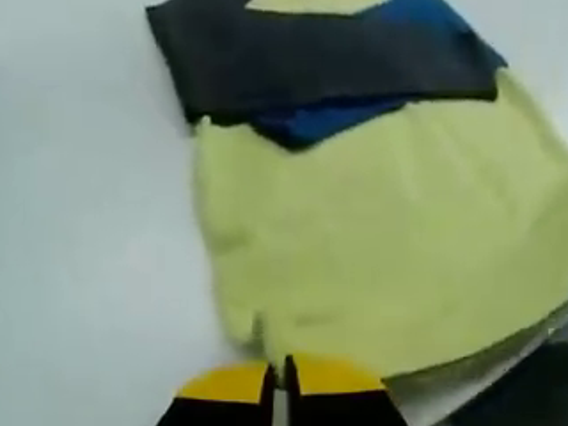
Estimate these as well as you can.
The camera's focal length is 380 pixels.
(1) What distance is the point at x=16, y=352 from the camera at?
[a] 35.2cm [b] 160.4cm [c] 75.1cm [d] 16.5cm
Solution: [d] 16.5cm
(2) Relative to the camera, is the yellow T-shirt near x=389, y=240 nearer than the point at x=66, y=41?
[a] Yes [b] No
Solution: [a] Yes
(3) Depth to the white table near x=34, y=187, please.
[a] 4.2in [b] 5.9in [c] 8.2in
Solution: [c] 8.2in
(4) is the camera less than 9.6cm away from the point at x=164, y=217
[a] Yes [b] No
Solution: [b] No
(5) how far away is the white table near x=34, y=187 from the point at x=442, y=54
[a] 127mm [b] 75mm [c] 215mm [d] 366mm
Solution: [d] 366mm
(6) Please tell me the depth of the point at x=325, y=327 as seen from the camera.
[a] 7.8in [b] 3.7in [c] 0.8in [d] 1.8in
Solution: [a] 7.8in
